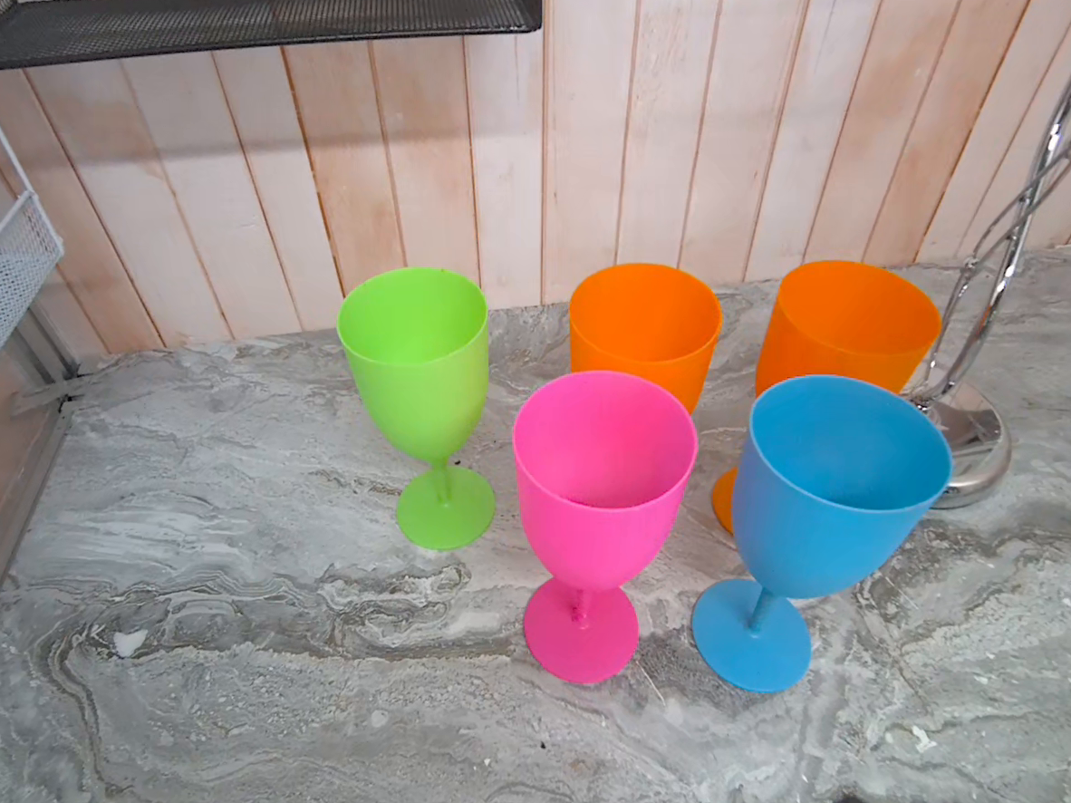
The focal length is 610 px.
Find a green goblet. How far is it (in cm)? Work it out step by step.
Location: (415, 315)
Edge pixels: (410, 268), (422, 546)
Span in the image = sqrt((422 - 410)^2 + (546 - 268)^2) = 278 px
Physical span ≈ 18.4 cm
Distance from the camera = focal length * physical span / span in the image = 610 * 18.4 / 278 = 40.4 cm
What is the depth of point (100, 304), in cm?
58.1
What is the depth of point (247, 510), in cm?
46.8
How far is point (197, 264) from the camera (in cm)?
56.8
